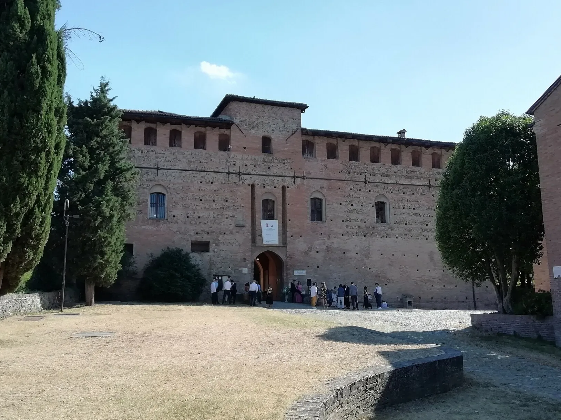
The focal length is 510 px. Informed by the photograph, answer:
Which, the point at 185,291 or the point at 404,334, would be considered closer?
the point at 404,334

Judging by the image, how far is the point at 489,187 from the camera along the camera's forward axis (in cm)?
1653

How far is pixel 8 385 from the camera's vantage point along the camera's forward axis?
6.48 m

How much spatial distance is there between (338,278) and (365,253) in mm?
2494

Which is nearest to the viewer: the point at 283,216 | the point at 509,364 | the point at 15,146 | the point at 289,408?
the point at 289,408

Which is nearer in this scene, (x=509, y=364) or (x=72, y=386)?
(x=72, y=386)

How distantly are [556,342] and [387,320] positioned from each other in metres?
6.51

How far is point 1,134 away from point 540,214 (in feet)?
49.6

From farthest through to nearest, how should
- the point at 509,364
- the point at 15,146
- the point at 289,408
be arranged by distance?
1. the point at 509,364
2. the point at 15,146
3. the point at 289,408

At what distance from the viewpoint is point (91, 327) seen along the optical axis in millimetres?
12984

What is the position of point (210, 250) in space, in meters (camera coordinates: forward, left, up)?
(29.19, 4.06, -2.38)

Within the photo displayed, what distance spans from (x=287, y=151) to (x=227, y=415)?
26859mm

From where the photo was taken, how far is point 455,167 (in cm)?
1767

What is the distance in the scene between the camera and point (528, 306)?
51.6 feet

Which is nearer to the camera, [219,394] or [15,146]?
[219,394]

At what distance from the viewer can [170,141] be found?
29788mm

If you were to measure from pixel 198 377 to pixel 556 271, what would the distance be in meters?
11.2

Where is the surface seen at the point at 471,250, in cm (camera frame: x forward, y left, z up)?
(1725, -643, -138)

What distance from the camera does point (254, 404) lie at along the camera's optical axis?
5.85 metres

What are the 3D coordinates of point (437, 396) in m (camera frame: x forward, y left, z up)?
(8.71, -2.68, -3.20)

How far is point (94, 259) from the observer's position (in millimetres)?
20939

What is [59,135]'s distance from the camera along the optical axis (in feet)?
36.3

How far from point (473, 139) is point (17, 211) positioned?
14112mm
